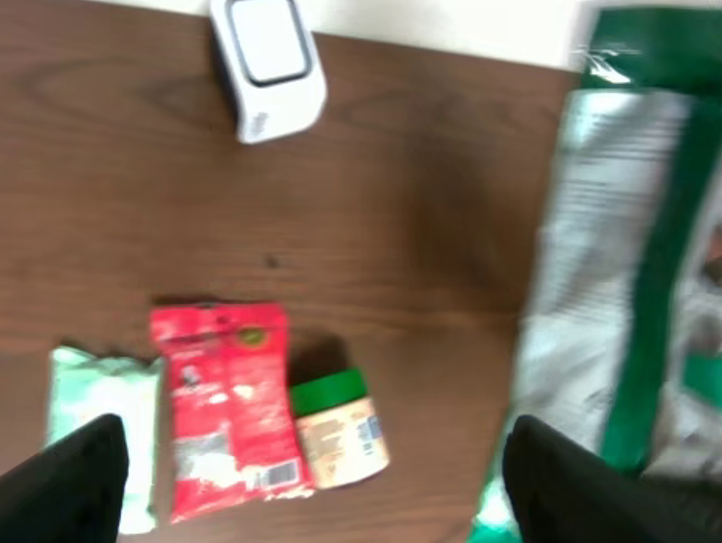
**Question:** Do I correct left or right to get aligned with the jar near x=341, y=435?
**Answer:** right

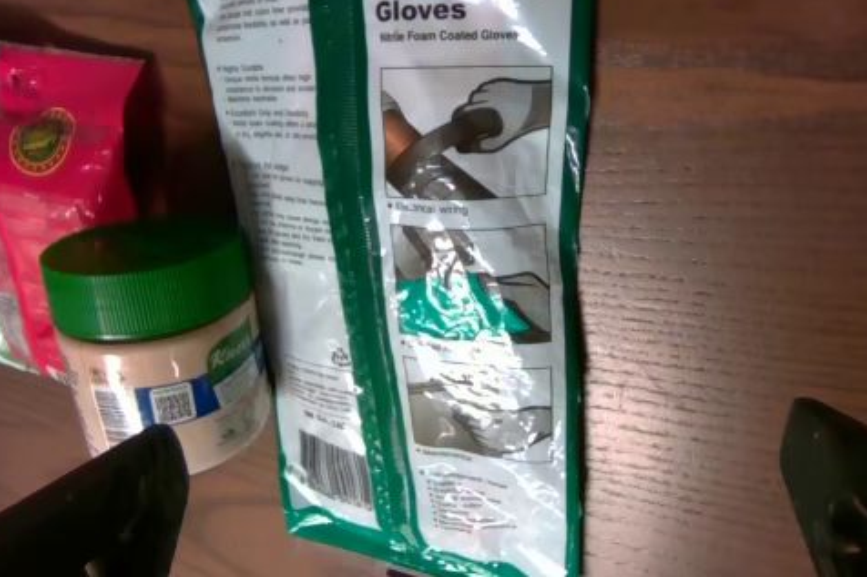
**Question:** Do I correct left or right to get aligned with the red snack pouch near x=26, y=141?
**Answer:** left

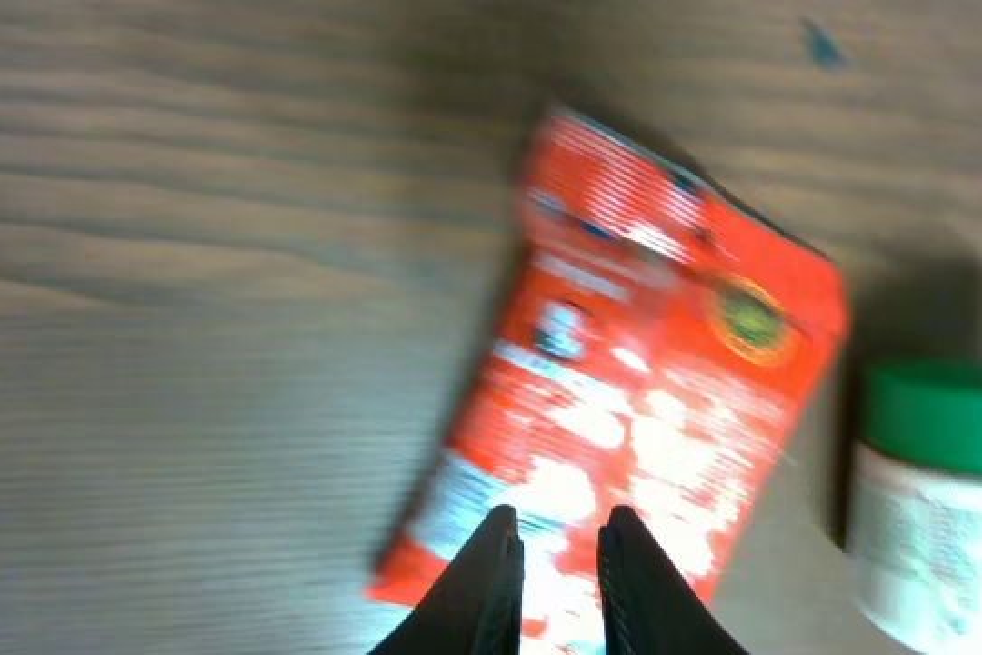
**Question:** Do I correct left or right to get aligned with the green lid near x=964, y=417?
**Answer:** right

